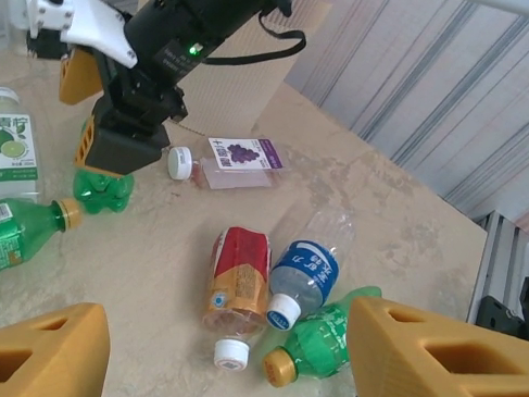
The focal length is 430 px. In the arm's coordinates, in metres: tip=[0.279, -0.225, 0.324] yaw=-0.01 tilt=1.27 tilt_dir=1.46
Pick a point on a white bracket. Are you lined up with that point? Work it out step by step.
White bracket: pixel (78, 13)
Where the gripper would land if lowered straight down: below the picture
Error right in the picture ≈ -0.078 m
Error up in the picture ≈ 0.210 m
Picture right, in the arm's axes = (cos(yaw), sin(yaw)) = (cos(-0.01), sin(-0.01)) = (1.000, -0.010)
Picture up, in the arm's axes = (-sin(yaw), cos(yaw)) = (0.010, 1.000)
Move = error right × picture right + error up × picture up = -0.078 × (1.000, -0.010) + 0.210 × (0.010, 1.000) = (-0.076, 0.211) m
Target = tip + move = (0.279, -0.225) + (-0.076, 0.211) = (0.203, -0.014) m
Distance to move = √((-0.076)² + 0.211²) = 0.224 m
Lined up (within 0.02 m)? 0.224 ≥ 0.02, so no
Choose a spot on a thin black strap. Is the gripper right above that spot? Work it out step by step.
Thin black strap: pixel (285, 35)
Where the gripper would land if lowered straight down: below the picture
Error right in the picture ≈ 0.098 m
Error up in the picture ≈ 0.367 m
Picture right, in the arm's axes = (cos(yaw), sin(yaw)) = (cos(-0.01), sin(-0.01)) = (1.000, -0.010)
Picture up, in the arm's axes = (-sin(yaw), cos(yaw)) = (0.010, 1.000)
Move = error right × picture right + error up × picture up = 0.098 × (1.000, -0.010) + 0.367 × (0.010, 1.000) = (0.102, 0.366) m
Target = tip + move = (0.279, -0.225) + (0.102, 0.366) = (0.381, 0.141) m
Distance to move = √(0.102² + 0.366²) = 0.380 m
Lined up (within 0.02 m)? 0.380 ≥ 0.02, so no
